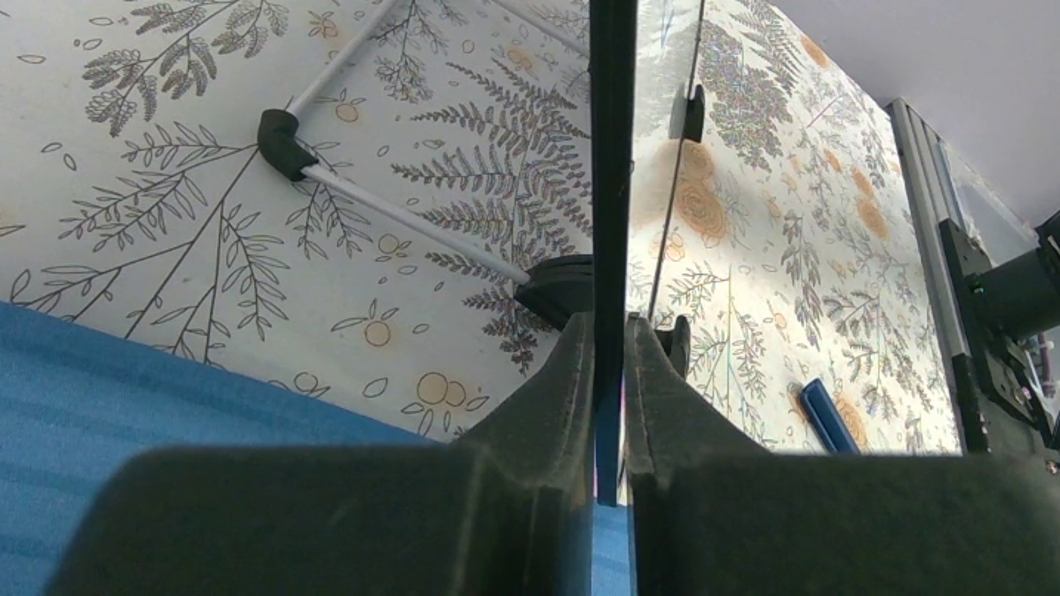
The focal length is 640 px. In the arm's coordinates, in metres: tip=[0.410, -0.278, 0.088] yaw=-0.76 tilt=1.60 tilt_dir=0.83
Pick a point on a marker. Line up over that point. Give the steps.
Marker: pixel (813, 397)
Going straight down, the gripper lands at: (459, 452)
Gap right in the picture: about 0.184 m
Gap up in the picture: about 0.077 m
Picture right, in the arm's axes = (cos(yaw), sin(yaw)) = (cos(-0.76), sin(-0.76)) = (0.725, -0.689)
Picture up, in the arm's axes = (-sin(yaw), cos(yaw)) = (0.689, 0.725)
Move = gap right * picture right + gap up * picture up = 0.184 * (0.725, -0.689) + 0.077 * (0.689, 0.725) = (0.186, -0.071) m
Goal = tip + move = (0.410, -0.278) + (0.186, -0.071) = (0.596, -0.349) m
Length of the move = sqrt(0.186^2 + (-0.071)^2) = 0.199 m
Lined up before the move (within 0.02 m)? 0.199 >= 0.02, so no
